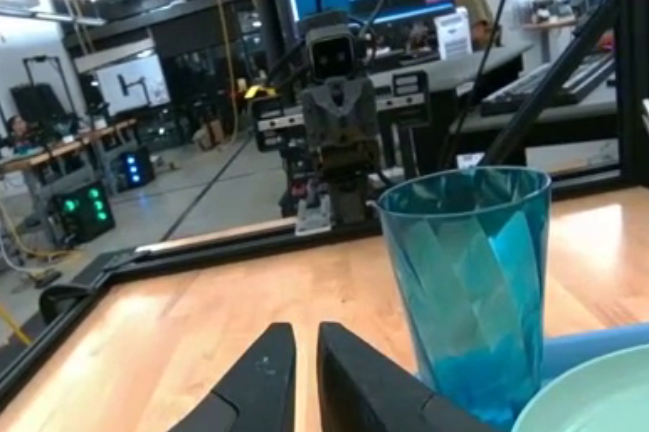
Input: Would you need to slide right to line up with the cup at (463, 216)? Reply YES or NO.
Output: YES
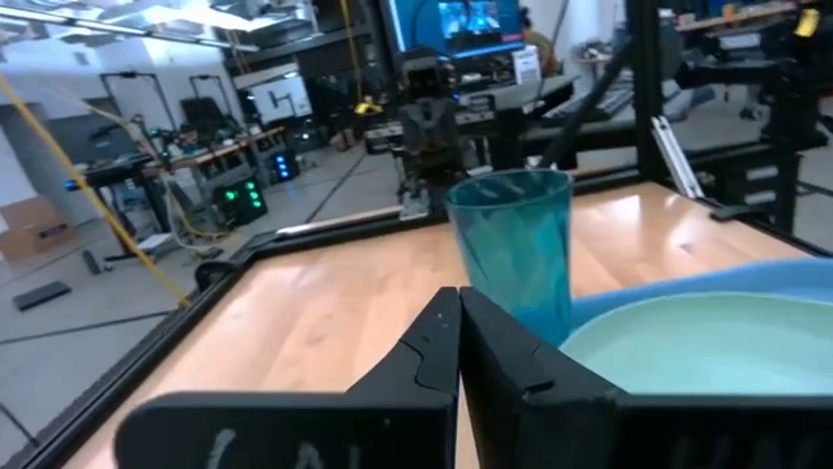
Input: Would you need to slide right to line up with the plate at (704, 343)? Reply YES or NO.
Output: YES
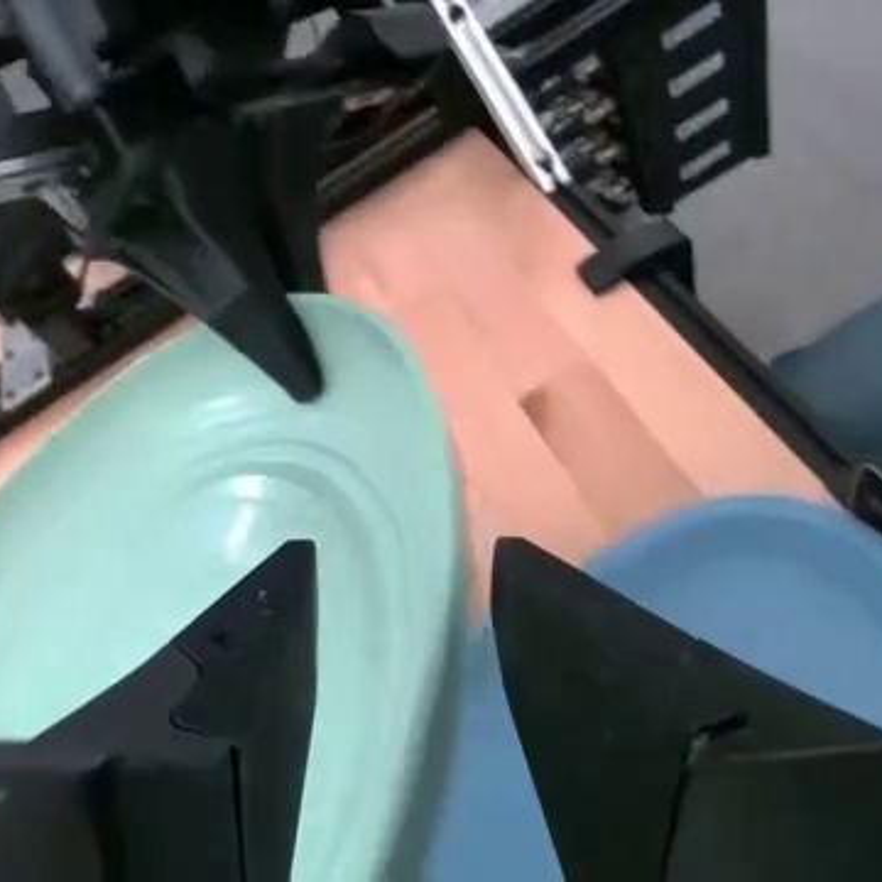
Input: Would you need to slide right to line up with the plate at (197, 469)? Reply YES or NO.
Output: NO
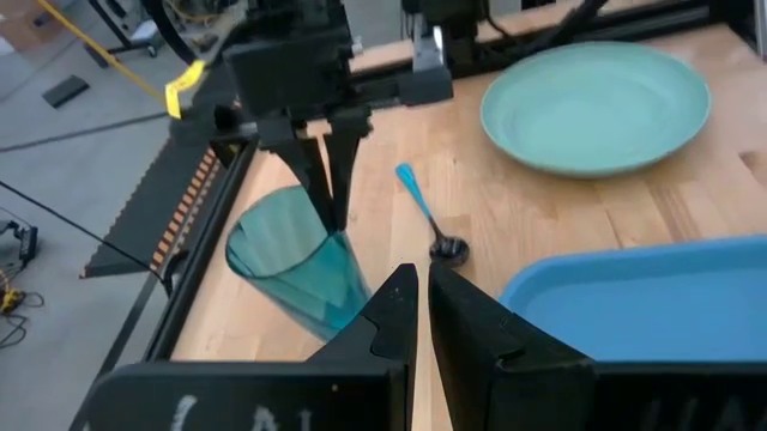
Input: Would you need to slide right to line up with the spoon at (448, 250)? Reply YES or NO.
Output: YES
